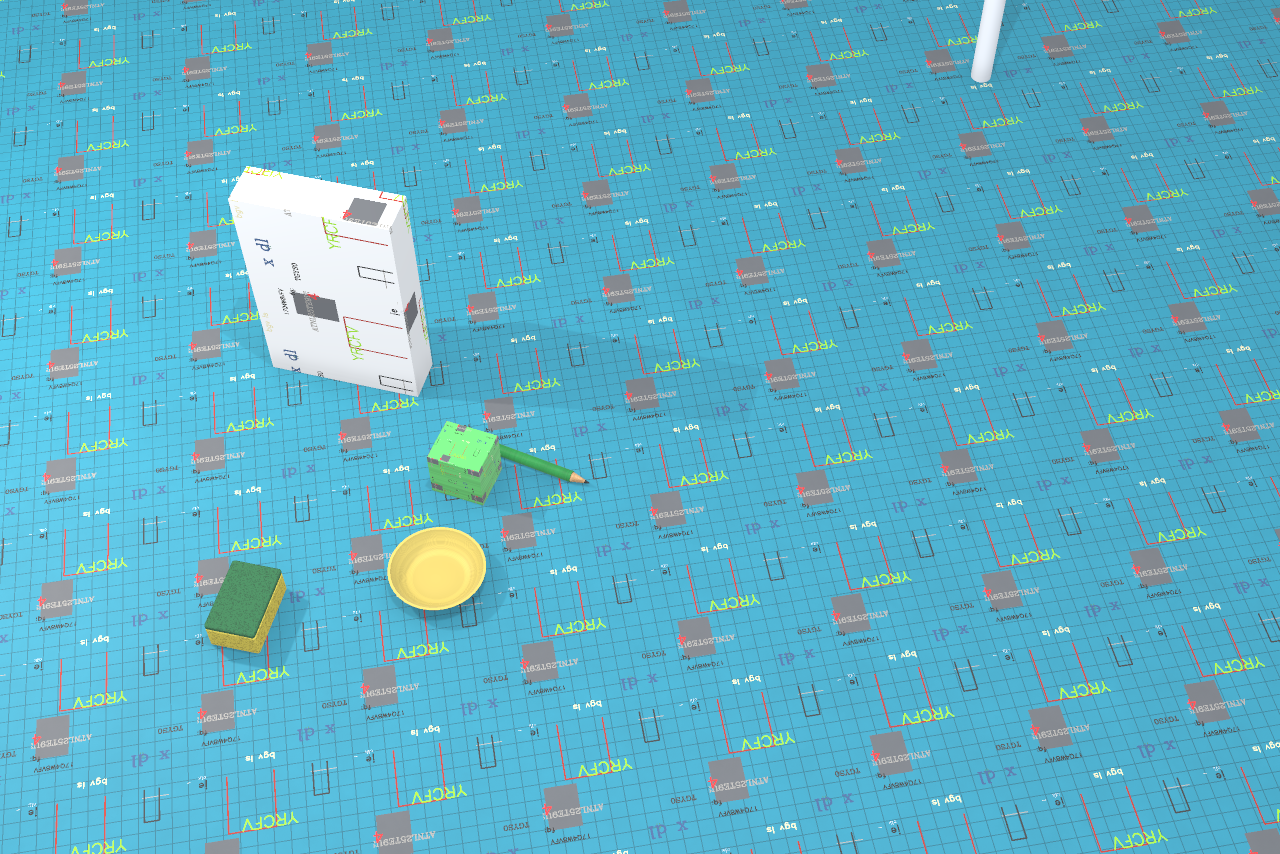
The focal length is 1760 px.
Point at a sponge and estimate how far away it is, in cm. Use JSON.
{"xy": [245, 606], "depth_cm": 192.4}
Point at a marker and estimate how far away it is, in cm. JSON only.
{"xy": [540, 464], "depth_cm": 207.0}
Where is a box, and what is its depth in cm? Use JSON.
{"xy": [464, 462], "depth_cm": 200.7}
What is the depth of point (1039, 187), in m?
2.361
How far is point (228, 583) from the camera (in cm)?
194.2
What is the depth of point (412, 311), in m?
2.057
